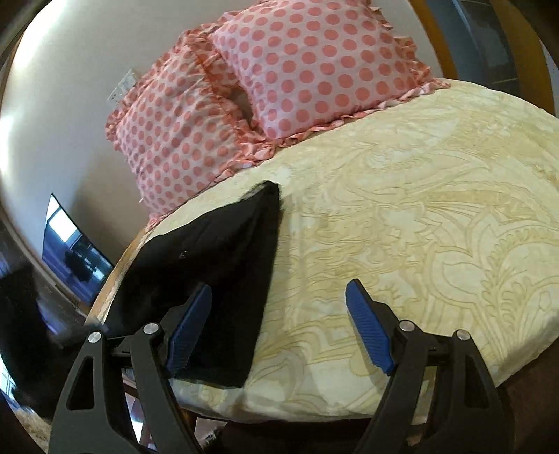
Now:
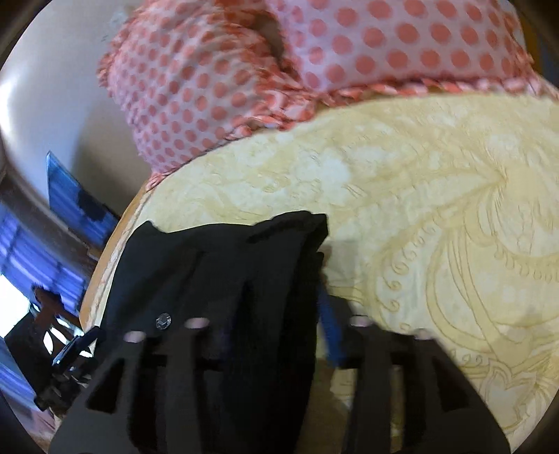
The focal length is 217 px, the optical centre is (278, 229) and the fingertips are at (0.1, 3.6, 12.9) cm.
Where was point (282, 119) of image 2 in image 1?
[254, 160]
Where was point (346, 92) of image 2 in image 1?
[293, 136]
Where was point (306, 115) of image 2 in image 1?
[268, 156]
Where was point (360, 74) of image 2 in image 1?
[300, 123]
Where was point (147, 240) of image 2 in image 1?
[152, 243]
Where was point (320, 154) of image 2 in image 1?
[276, 170]
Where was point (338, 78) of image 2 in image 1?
[287, 128]
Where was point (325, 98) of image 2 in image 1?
[280, 143]
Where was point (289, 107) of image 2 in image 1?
[257, 151]
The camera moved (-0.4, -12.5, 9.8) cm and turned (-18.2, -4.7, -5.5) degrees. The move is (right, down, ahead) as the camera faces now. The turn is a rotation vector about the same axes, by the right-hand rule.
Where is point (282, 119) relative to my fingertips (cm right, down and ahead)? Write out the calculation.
Same point in image 1: (254, 160)
Lens distortion: too large to triangulate
Estimated depth: about 27.6 cm
Right of the camera: about 0.6 cm
Down from the camera: about -15.4 cm
Offset = (right, down, depth) - fingertips = (0.6, -15.4, 27.6) - (0.1, 3.6, 12.9) = (0.5, -19.0, 14.7) cm
Between the fingers? no
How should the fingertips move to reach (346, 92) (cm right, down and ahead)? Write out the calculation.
Same point in image 1: (293, 136)
Lens distortion: too large to triangulate
Estimated depth: about 23.4 cm
Right of the camera: about 8.9 cm
Down from the camera: about -18.1 cm
Offset = (right, down, depth) - fingertips = (8.9, -18.1, 23.4) - (0.1, 3.6, 12.9) = (8.8, -21.7, 10.5) cm
Between the fingers? no
